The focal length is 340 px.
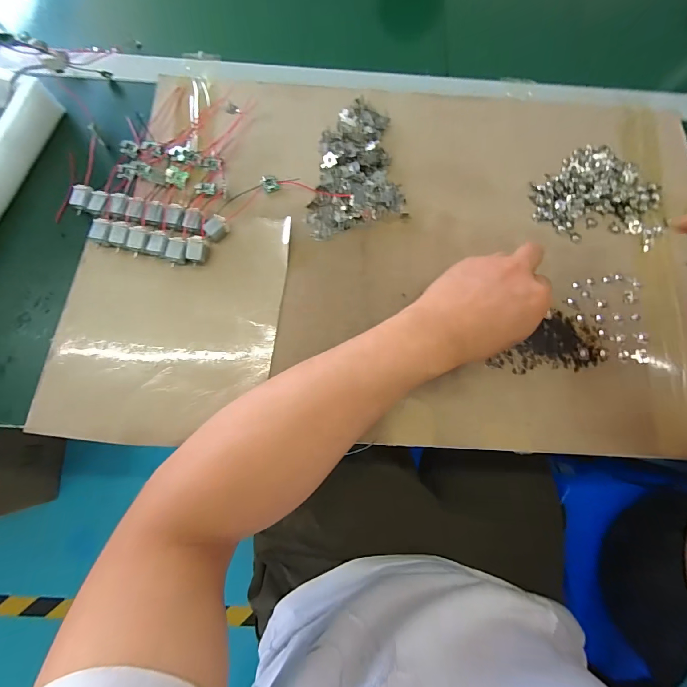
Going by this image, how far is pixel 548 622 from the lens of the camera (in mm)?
379

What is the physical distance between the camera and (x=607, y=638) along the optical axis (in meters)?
0.52

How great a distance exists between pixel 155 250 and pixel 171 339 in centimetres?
9.0

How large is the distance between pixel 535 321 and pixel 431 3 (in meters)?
1.21

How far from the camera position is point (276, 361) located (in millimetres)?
327

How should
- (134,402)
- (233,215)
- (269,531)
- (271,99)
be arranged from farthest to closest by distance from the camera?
(269,531) → (271,99) → (233,215) → (134,402)

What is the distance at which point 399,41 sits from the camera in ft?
3.54

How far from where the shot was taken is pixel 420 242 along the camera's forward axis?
0.36 m

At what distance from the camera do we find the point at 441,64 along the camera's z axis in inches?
42.38

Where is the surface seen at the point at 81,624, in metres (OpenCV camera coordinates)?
(-0.154, 0.164, 0.202)

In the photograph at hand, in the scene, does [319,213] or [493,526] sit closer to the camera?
[319,213]

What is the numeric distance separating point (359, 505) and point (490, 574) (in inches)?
6.82

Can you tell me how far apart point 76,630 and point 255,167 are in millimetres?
399

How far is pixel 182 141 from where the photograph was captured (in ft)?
1.20

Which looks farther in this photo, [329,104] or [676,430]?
[329,104]

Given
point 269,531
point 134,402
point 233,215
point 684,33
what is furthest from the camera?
point 684,33

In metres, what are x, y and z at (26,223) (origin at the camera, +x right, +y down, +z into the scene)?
(-0.330, -0.126, 0.338)

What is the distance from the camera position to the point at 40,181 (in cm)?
35.3

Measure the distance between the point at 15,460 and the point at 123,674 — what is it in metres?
0.99

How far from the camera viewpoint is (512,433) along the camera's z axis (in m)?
0.33

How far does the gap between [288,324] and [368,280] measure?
94 mm

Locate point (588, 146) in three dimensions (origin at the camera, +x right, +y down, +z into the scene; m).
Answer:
(0.288, -0.233, 0.398)

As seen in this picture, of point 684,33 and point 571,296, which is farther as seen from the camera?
point 684,33
